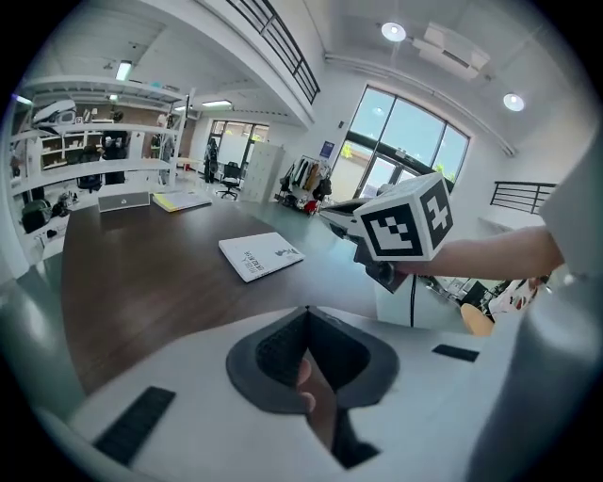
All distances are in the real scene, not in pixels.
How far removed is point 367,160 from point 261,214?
10.635 ft

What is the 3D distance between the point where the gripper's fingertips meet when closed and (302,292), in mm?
308

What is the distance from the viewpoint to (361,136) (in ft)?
11.021

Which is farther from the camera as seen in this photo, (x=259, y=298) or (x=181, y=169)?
(x=181, y=169)

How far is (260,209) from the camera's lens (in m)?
3.214

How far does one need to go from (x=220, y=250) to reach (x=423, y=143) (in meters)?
5.189

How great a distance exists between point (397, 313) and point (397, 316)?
0.066m

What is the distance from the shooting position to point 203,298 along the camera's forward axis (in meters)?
0.264

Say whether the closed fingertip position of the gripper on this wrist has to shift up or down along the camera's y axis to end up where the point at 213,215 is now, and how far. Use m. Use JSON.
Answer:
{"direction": "up", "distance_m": 0.163}

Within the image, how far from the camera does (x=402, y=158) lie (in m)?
3.188

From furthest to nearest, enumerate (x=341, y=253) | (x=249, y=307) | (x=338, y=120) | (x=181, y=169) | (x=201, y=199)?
(x=181, y=169)
(x=338, y=120)
(x=341, y=253)
(x=201, y=199)
(x=249, y=307)

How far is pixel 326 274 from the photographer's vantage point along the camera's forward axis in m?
0.518

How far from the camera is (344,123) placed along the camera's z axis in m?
3.248

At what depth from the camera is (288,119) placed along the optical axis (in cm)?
353.5

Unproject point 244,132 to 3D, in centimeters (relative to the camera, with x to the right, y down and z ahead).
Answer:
(-208.6, -374.8, 410.6)

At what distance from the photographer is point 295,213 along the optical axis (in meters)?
3.788

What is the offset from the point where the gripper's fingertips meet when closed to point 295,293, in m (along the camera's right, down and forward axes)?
(-0.032, 0.102, 0.277)

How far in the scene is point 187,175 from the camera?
3.829 metres

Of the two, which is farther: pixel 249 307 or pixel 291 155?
pixel 291 155

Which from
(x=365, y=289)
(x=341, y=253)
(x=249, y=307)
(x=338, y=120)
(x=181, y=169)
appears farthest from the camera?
(x=181, y=169)

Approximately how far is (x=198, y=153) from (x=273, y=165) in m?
3.870

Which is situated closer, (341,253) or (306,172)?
(341,253)

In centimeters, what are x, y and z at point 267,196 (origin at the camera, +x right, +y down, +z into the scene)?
(-110.8, -127.7, 412.6)

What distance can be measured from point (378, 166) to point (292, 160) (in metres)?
2.470

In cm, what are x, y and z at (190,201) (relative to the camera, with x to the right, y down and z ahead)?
(-56.7, -18.4, 59.2)

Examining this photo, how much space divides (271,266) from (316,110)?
4.799 m

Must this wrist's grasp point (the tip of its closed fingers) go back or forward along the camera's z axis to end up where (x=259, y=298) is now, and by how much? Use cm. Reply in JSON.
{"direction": "forward", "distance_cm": 21.8}
